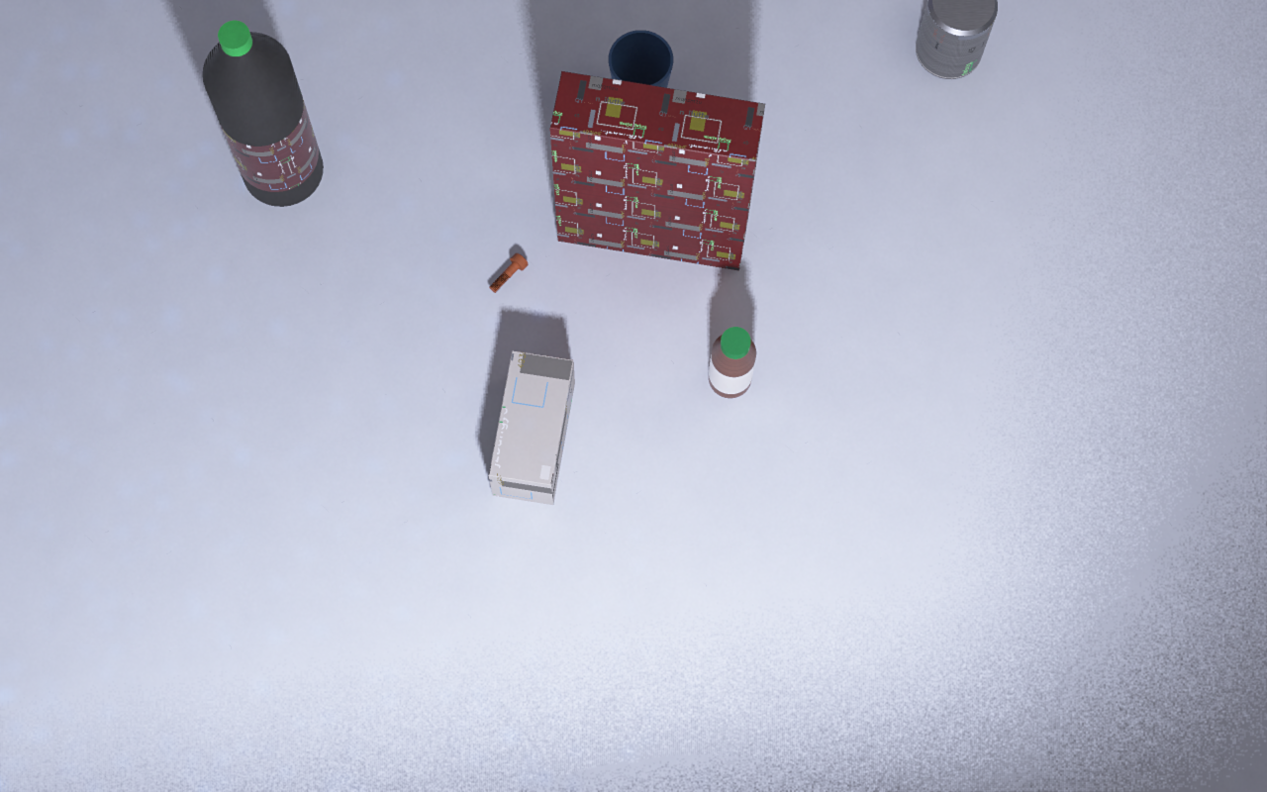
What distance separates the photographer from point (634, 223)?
2.202m

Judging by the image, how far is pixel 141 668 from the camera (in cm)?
214.2

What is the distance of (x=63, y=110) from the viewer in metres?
2.330

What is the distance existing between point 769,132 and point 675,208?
0.233 meters

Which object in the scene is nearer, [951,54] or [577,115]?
[577,115]

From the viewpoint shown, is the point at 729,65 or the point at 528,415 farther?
the point at 729,65

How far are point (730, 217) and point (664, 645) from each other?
437mm

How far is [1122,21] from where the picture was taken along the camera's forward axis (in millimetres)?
2373

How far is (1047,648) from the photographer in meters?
2.155

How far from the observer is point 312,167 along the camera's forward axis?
225.9 cm

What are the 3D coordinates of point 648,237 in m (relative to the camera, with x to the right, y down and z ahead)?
(0.016, -0.166, 2.231)

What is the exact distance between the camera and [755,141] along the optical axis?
79.28 inches

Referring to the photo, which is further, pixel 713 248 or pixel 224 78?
pixel 713 248

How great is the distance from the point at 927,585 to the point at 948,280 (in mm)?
334

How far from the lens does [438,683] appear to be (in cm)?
214.0

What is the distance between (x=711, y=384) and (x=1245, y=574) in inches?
22.83

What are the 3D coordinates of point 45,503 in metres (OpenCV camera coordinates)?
(-0.605, 0.110, 2.194)
